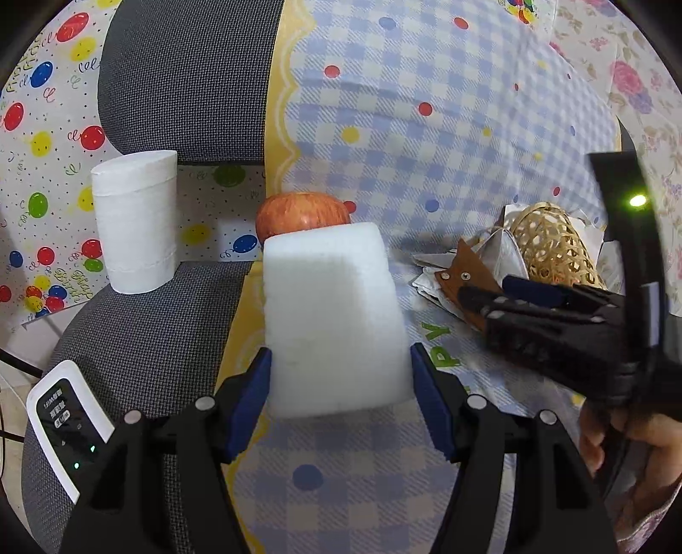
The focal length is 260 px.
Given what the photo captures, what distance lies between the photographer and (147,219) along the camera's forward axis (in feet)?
0.475

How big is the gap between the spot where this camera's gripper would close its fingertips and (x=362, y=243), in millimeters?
61

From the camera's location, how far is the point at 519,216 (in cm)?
22.6

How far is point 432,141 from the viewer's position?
198mm

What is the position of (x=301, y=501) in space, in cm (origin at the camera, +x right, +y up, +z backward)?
(-1.9, -10.6, -9.6)

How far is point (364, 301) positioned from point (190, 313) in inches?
5.07

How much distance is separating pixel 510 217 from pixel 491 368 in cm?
20.2

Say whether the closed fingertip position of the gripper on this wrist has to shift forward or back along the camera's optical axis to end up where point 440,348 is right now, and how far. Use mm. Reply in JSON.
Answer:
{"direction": "forward", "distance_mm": 46}

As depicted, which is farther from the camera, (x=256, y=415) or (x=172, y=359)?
(x=172, y=359)

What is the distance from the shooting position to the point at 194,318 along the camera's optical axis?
6.55 inches

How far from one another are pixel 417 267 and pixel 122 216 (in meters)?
0.263

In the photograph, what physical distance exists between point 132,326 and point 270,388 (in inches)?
4.98

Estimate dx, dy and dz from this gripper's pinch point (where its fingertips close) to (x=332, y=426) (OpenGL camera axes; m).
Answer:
(-0.004, -0.042, 0.000)

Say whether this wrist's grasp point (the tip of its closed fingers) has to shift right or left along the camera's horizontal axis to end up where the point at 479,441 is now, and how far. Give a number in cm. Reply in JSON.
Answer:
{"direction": "right", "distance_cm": 3.9}

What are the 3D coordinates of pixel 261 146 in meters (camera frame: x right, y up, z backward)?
(-0.065, 0.118, -0.191)

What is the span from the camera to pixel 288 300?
127mm

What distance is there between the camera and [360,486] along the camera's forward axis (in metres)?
0.105

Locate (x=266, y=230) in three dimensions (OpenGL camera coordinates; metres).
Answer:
(-0.058, 0.045, -0.200)

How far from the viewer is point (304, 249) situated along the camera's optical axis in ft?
0.458

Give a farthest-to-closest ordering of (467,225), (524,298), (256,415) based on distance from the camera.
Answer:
(467,225) > (524,298) > (256,415)

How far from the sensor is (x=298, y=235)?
5.72 inches

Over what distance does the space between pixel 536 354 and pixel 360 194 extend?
206 millimetres

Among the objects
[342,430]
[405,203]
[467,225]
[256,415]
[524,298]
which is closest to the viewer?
[256,415]

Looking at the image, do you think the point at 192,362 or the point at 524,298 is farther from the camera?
the point at 524,298

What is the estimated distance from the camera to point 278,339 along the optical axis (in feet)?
0.385

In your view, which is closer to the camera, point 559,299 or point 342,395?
point 342,395

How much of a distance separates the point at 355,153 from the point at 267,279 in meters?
0.143
